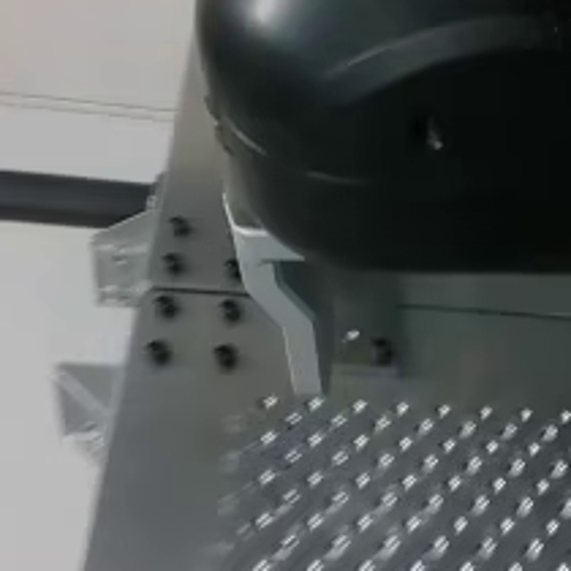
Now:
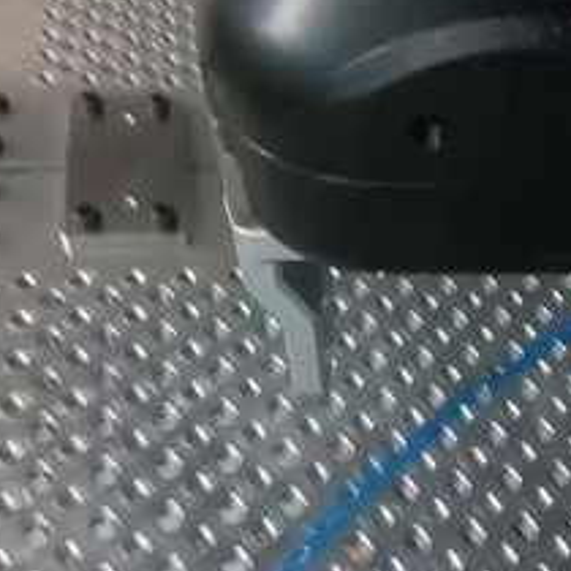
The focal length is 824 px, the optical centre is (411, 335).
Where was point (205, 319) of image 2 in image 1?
[418, 452]
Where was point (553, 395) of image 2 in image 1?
out of view
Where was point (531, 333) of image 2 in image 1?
out of view
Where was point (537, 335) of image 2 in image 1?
out of view
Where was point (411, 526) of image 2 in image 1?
out of view
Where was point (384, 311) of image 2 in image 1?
out of view
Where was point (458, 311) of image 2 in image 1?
out of view
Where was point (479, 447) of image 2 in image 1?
out of view
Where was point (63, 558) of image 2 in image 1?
out of view
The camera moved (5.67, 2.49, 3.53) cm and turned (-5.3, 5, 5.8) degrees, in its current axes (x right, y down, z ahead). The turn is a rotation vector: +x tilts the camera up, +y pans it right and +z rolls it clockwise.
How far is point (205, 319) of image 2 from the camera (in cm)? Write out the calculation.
In image 1: (418, 452)
Lens distortion: small
Corrected for the turn = (418, 452) rotated by (5.3, -5, -5.8) degrees = (354, 378)
Disparity in x = 354 - 205 = 149 px
Pixels from centre = 354 - 411 = -57 px
Depth = (focal length × move right - pixels from centre × move ahead) / disparity = (824 × 5.67 - (-57) × 3.53) / 149 = (4672.08 - (-201.21)) / 149 = 4873.29 / 149 = 32.7 cm
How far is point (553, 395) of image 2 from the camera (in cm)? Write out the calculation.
In image 1: out of view, so can't triangulate
Depth ≈ 33.5 cm
